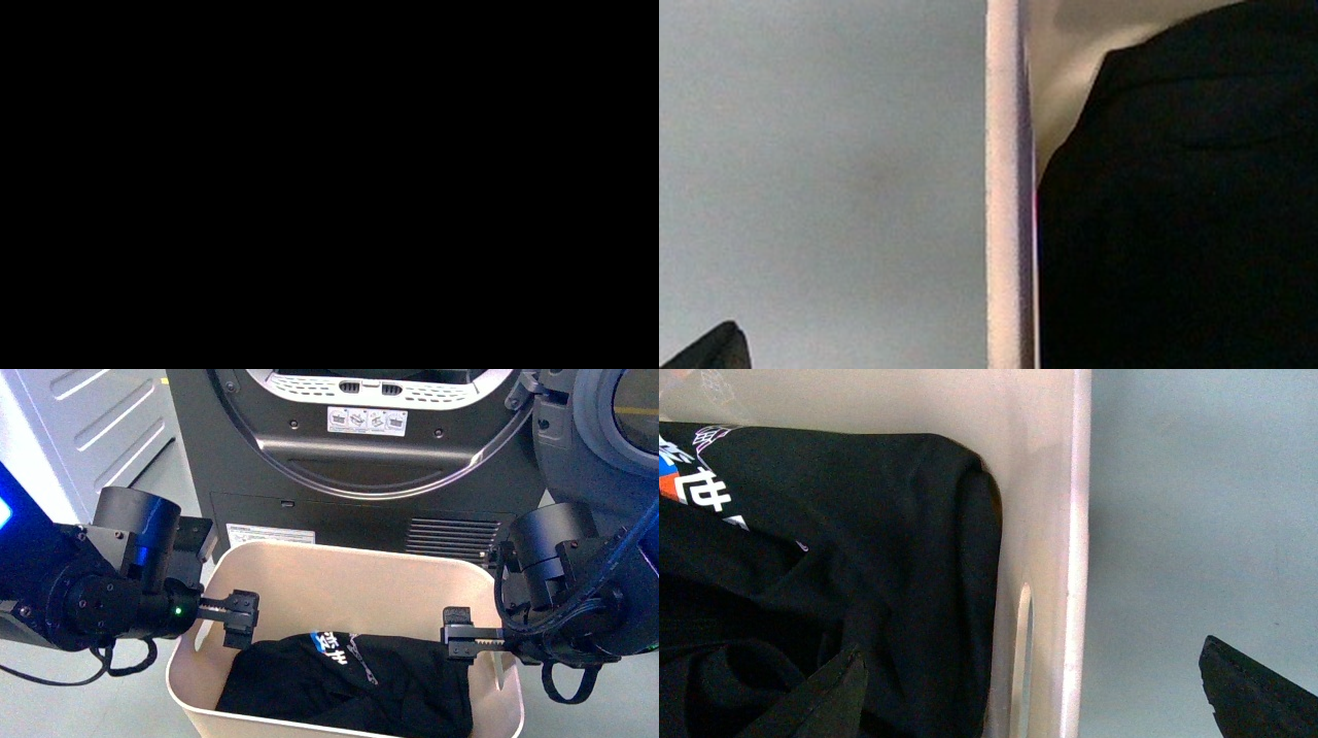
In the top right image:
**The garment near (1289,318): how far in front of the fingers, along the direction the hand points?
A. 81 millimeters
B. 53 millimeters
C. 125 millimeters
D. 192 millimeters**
C

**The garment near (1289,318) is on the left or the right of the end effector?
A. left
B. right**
B

